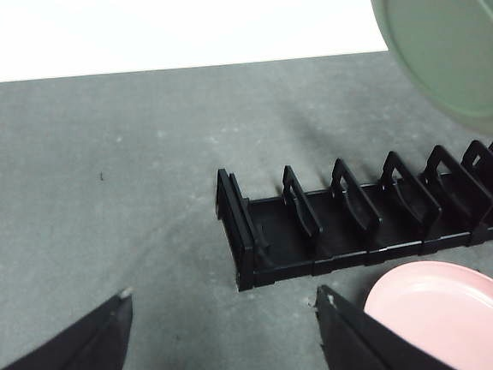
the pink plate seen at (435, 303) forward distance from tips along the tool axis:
10.2 inches
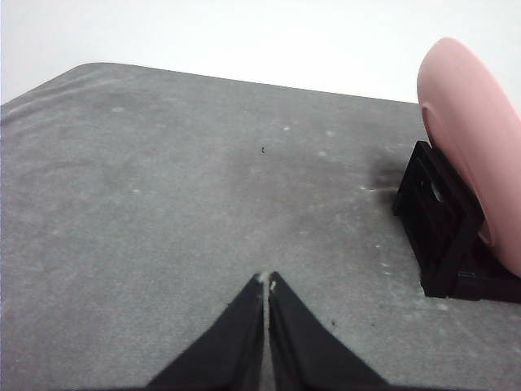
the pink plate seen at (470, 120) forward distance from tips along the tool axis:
4.7 inches
